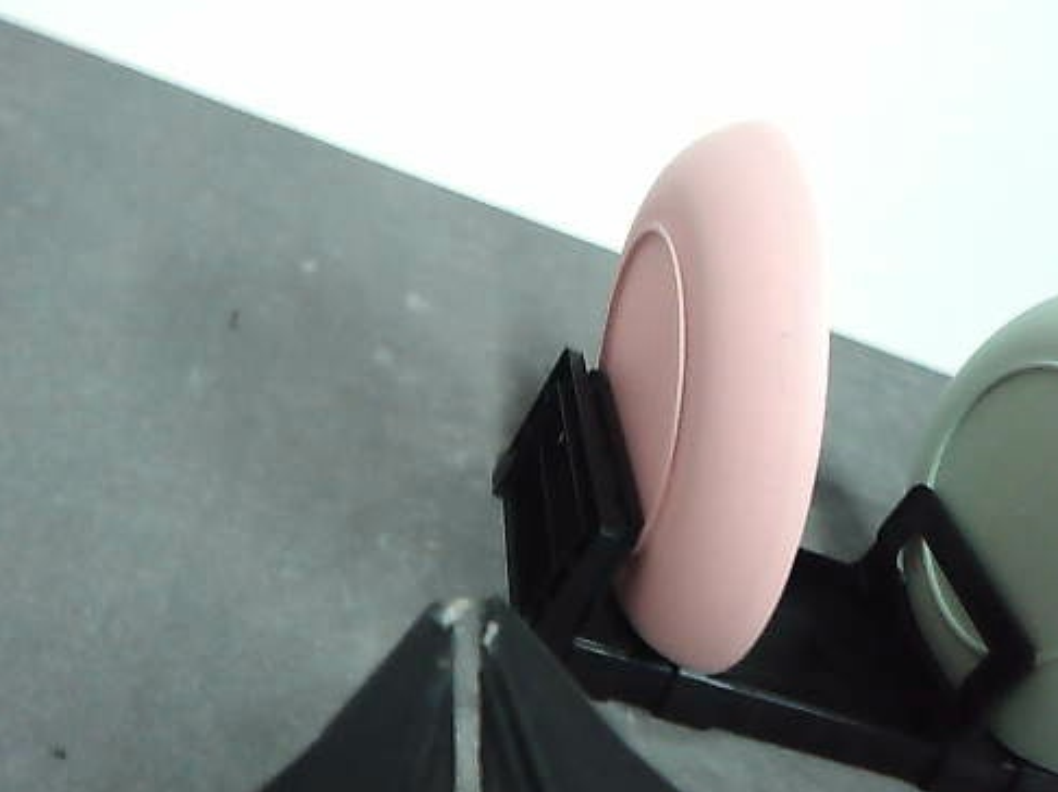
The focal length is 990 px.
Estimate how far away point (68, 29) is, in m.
0.677
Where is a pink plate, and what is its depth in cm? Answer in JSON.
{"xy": [715, 349], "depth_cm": 29.1}
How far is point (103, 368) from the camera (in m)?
0.413
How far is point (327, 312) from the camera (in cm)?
52.3
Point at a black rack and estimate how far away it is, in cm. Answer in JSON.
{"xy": [839, 682], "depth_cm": 43.5}
